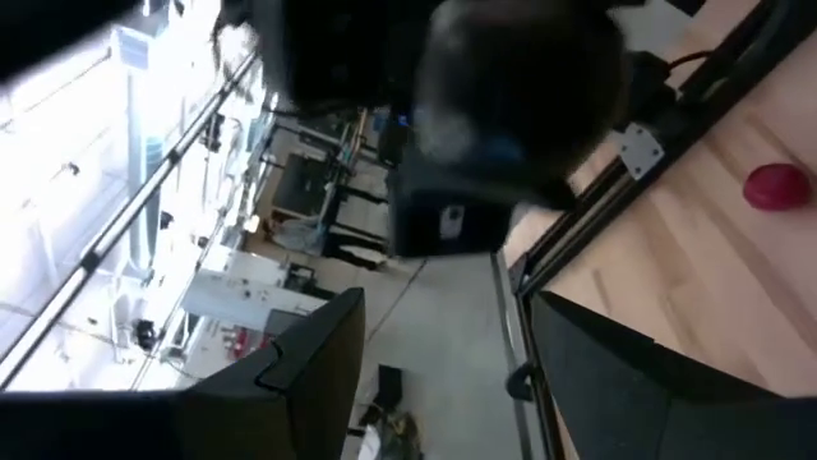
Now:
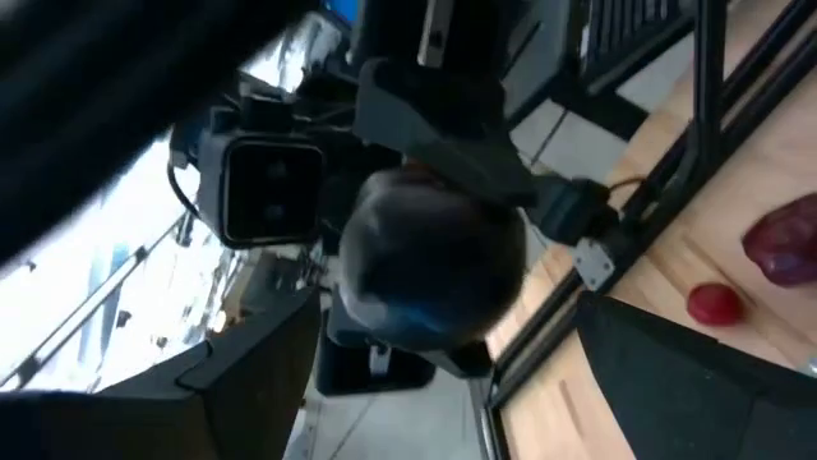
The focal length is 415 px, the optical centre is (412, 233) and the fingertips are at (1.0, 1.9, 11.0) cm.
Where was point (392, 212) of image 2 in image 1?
[479, 24]
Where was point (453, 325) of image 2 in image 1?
[541, 156]
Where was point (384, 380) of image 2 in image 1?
[455, 243]
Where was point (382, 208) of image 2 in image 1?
[464, 24]
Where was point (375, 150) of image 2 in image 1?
out of view
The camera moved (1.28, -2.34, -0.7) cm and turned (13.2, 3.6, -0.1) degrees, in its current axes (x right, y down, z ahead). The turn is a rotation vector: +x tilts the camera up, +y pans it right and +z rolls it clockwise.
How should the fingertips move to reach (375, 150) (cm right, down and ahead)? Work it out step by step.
Same point in image 1: out of view, so can't triangulate
Estimated depth: about 18.1 cm
Right of the camera = (x - centre x) * depth / focal length = (375 - 412) * 18.1 / 415 = -1.6 cm
Down from the camera = (y - centre y) * depth / focal length = (150 - 233) * 18.1 / 415 = -3.6 cm
Offset = (right, down, depth) - fingertips = (-1.6, -3.6, 18.1) - (1.0, 1.9, 11.0) = (-2.6, -5.5, 7.1) cm
Is that point where the fingertips would close? no
